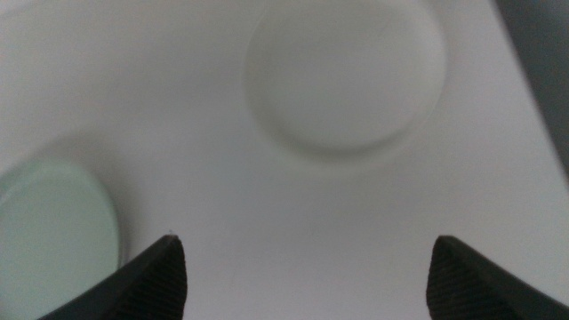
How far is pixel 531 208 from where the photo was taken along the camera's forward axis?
0.34 m

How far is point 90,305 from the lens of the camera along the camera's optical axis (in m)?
0.08

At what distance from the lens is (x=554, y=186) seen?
13.36 inches

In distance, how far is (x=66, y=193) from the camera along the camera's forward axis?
44.3 centimetres

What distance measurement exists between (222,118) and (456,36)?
0.784 ft

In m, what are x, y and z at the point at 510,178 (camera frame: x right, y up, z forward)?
(0.193, -0.016, 0.346)

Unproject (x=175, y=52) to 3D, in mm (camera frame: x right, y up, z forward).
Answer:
(-121, 119, 448)

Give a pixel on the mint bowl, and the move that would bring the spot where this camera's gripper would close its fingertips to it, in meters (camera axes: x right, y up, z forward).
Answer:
(53, 232), offset (-0.255, -0.047, 0.316)

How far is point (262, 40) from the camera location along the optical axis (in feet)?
1.35

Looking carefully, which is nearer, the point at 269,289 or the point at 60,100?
the point at 269,289

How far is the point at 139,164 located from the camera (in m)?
0.43

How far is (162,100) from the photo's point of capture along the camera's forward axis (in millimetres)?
440

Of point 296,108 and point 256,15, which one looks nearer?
point 296,108

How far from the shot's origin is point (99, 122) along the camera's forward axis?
454 millimetres

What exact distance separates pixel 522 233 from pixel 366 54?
0.21 m

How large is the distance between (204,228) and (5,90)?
0.32 meters

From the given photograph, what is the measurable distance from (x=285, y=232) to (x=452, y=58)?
22.4cm

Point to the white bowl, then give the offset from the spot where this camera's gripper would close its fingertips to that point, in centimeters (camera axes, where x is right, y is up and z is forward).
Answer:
(345, 76), offset (5.2, 11.2, 27.2)
